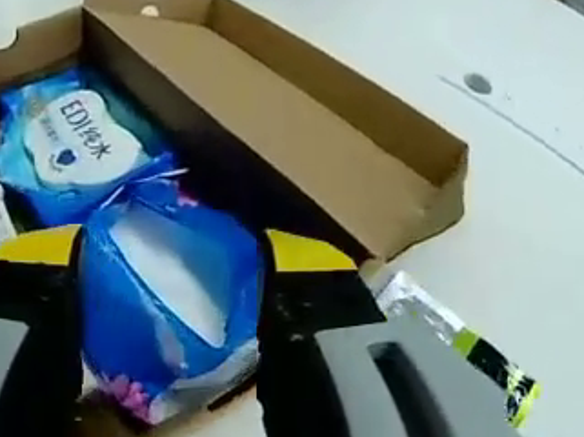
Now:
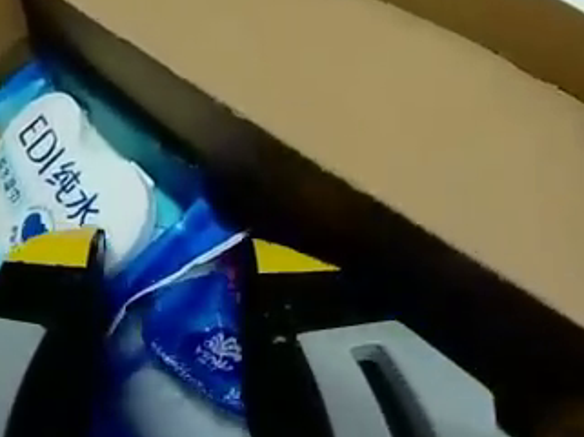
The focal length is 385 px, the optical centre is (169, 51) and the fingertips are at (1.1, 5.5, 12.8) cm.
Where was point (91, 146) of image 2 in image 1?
[107, 121]
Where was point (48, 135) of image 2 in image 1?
[82, 112]
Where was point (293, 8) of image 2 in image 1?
[239, 76]
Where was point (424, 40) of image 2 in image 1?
[318, 115]
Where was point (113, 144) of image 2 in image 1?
[122, 123]
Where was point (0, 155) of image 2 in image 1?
[44, 117]
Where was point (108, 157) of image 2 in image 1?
[116, 127]
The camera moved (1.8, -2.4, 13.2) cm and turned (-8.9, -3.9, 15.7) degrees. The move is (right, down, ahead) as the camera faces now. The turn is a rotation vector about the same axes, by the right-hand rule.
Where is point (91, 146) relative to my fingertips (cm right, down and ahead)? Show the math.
In image 1: (107, 121)
Lens distortion: small
With the camera's turn undone = (107, 121) rotated by (8.9, 3.9, -15.7) degrees = (147, 71)
Disparity in y = 71 - 146 = -75 px
Pixels from centre = 71 - 51 = 20 px
Depth = (focal length × move down - pixels from centre × move ahead) / disparity = (385 × (-2.4) - 20 × 13.2) / (-75) = (-924 - 264) / (-75) = -1188 / (-75) = 15.8 cm
Right of the camera = (x - centre x) × depth / focal length = (91 - 169) × 15.8 / 385 = -3.2 cm
Down from the camera = (y - centre y) × depth / focal length = (146 - 51) × 15.8 / 385 = 3.9 cm
From the fingertips = (right, down, depth) - fingertips = (-3.2, 3.9, 15.8) - (1.1, 5.5, 12.8) = (-4.3, -1.6, 3.0) cm
If I closed now, would that point be between the fingertips? no
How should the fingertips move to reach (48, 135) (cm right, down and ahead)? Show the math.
In image 1: (82, 112)
Lens distortion: small
With the camera's turn undone = (82, 112) rotated by (8.9, 3.9, -15.7) degrees = (121, 69)
Disparity in x = 121 - 48 = 73 px
Pixels from centre = 121 - 169 = -48 px
Depth = (focal length × move right - pixels from centre × move ahead) / disparity = (385 × 1.8 - (-48) × 13.2) / 73 = (693 - (-633.6)) / 73 = 1326.6 / 73 = 18.2 cm
Right of the camera ≈ -6.0 cm
Down from the camera ≈ 4.2 cm
From the fingertips = (right, down, depth) - fingertips = (-6.0, 4.2, 18.2) - (1.1, 5.5, 12.8) = (-7.1, -1.3, 5.4) cm
If I closed now, would that point be between the fingertips? no
